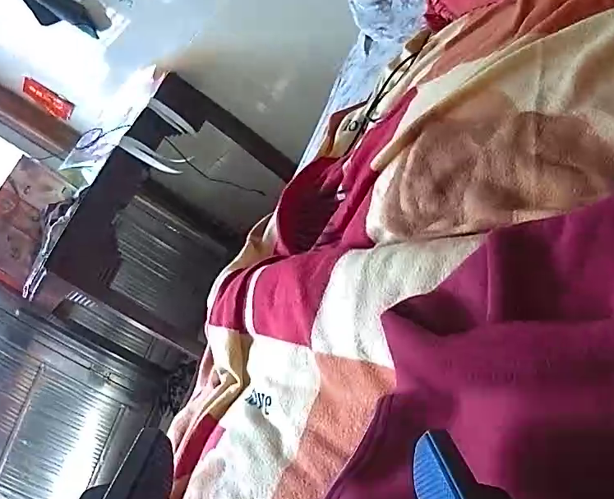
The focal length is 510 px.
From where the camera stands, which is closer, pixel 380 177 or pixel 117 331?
pixel 380 177

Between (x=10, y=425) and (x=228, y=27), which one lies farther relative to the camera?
(x=10, y=425)

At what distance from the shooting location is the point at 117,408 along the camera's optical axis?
2.27 metres

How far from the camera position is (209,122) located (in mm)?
1830

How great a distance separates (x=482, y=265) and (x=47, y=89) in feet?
7.74

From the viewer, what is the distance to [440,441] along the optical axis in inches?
4.35

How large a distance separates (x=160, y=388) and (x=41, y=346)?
63.2 cm

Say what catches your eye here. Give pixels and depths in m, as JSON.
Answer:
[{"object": "dark wooden cabinet", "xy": [134, 256], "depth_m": 2.464}]

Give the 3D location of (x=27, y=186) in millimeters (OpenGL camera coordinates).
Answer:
(-1185, 301, -1929)

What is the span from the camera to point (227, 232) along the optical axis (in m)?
2.62

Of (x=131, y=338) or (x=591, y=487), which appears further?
(x=131, y=338)

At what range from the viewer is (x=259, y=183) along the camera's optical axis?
82.21 inches

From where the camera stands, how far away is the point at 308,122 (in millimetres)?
1765

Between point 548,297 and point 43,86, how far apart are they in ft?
7.89

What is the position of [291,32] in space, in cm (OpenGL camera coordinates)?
(-4.1, 65.8, -143.4)

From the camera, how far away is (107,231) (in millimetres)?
1514

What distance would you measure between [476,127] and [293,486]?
0.28m

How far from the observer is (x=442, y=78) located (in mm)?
397
